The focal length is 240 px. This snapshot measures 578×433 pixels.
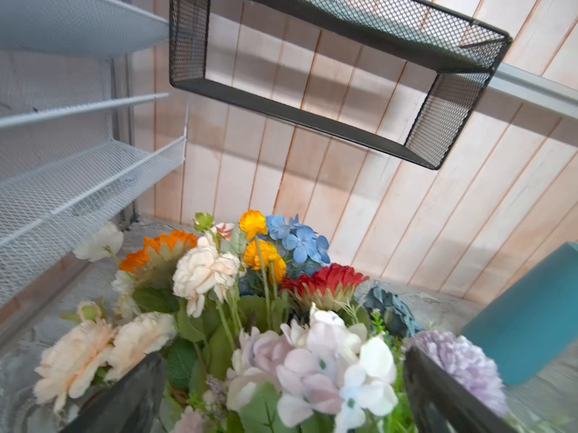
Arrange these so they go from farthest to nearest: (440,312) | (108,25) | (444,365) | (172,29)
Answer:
1. (440,312)
2. (172,29)
3. (108,25)
4. (444,365)

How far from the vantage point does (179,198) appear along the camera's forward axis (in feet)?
1.623

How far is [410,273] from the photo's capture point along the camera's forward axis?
565 mm

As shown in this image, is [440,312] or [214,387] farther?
[440,312]

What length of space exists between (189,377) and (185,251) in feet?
0.429

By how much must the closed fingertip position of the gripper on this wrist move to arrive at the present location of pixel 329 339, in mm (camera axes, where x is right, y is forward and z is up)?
(27, 53, -16)

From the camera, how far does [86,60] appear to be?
299 millimetres

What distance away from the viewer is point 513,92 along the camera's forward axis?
364 millimetres

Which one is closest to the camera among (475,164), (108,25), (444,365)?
(444,365)

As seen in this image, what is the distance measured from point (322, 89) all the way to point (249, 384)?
15.71 inches

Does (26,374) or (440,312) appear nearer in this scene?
(26,374)

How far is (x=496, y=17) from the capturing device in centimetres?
36.7

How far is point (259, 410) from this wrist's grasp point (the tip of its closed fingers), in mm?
92

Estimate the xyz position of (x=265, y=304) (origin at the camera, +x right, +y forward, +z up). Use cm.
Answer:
(-3.1, 30.5, -10.5)

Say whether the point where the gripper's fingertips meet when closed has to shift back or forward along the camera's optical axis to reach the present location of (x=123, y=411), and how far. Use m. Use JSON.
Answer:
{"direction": "back", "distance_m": 0.025}

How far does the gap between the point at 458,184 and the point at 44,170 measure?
0.641m

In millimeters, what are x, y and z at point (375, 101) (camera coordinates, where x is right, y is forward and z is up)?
(145, 415, 179)

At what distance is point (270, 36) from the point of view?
376 millimetres

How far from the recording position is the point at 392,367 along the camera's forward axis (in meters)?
0.143

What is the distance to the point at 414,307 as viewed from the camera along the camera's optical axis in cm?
48.3

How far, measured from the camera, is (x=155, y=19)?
0.238m

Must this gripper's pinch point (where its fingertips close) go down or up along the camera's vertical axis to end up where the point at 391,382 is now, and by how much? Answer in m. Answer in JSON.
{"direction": "down", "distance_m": 0.038}

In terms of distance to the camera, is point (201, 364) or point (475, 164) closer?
point (201, 364)

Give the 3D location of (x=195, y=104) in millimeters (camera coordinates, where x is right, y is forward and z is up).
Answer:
(-161, 418, 180)

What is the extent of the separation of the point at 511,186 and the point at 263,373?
562mm

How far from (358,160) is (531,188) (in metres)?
0.337

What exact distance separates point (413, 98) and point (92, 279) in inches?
22.16
